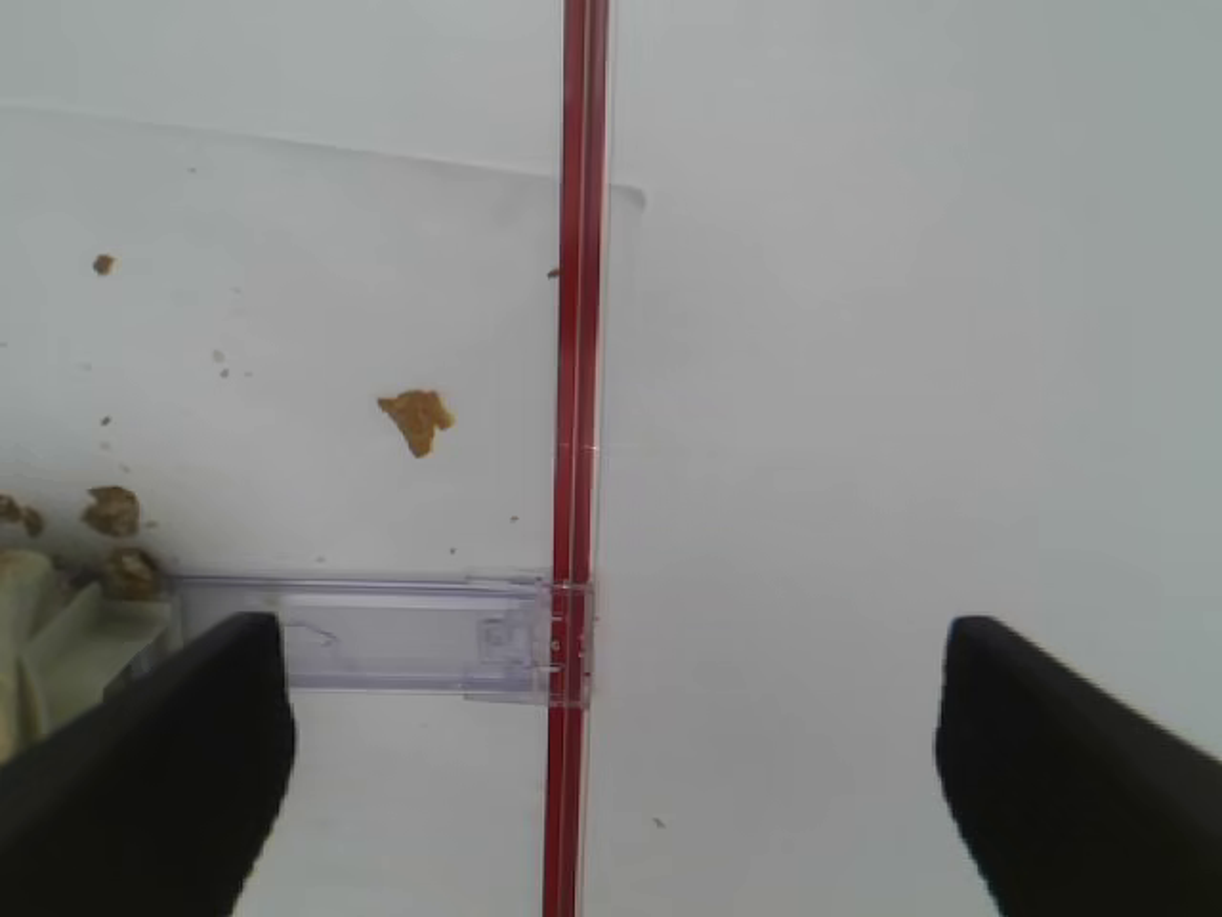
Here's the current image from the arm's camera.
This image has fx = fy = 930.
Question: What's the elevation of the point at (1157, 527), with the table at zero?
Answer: It's 0.0 cm up.

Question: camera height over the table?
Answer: The camera is at 24.0 cm.

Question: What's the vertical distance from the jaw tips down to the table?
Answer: The drop is 13.7 cm.

